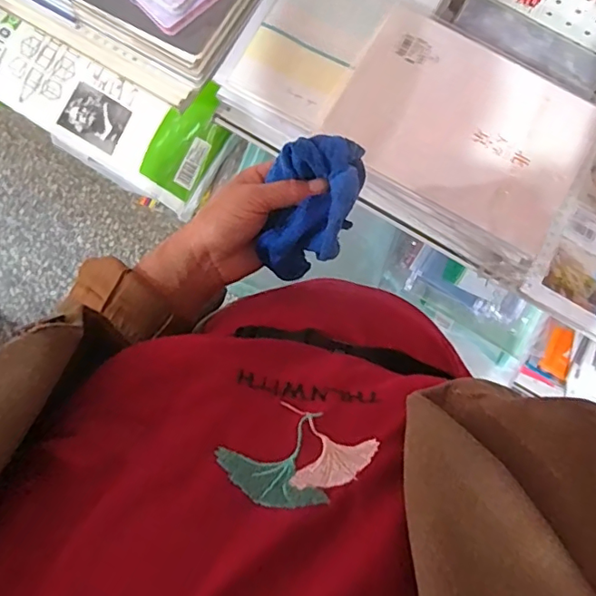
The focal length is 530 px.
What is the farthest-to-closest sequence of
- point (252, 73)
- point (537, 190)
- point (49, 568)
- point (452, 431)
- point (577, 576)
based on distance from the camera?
point (252, 73), point (537, 190), point (452, 431), point (49, 568), point (577, 576)

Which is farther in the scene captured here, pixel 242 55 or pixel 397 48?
pixel 242 55

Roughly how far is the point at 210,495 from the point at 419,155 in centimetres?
40.0

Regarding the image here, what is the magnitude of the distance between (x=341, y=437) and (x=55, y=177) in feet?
4.74

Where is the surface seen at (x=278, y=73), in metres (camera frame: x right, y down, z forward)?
(-0.023, -0.262, 0.586)

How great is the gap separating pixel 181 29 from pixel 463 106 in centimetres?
32.9

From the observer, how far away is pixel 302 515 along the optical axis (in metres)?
0.23

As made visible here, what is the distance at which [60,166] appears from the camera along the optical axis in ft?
4.83

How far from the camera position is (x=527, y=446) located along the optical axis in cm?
24.1

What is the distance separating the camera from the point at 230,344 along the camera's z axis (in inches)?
12.85

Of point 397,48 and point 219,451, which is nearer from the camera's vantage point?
point 219,451

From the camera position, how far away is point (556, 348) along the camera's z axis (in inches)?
33.77

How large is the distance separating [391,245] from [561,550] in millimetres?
642

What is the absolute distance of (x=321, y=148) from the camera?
40.9cm

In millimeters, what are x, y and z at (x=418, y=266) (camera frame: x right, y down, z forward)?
(188, -54, 820)

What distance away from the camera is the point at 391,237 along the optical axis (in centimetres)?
81.5

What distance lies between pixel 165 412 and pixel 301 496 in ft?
0.25

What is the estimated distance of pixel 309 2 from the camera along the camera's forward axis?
0.60 metres

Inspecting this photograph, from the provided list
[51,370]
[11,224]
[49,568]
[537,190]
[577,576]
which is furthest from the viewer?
[11,224]

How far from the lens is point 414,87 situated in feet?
1.76

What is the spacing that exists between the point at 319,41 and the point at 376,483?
521 millimetres

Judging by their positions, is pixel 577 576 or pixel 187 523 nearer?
pixel 577 576

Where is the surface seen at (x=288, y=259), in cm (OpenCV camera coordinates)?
(-0.7, -3.3, 43.1)
